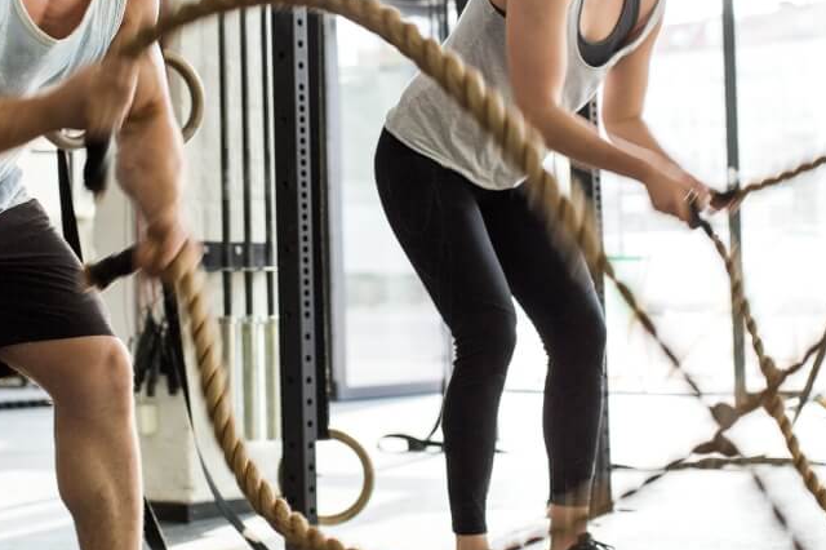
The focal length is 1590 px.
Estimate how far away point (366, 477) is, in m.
2.898
